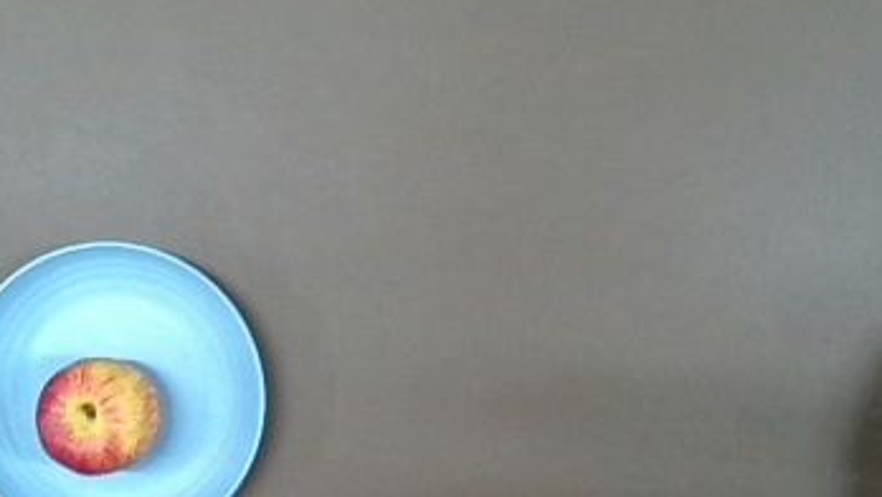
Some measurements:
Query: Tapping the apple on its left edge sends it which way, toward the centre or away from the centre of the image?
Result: Toward the centre
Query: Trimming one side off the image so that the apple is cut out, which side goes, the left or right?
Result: Left
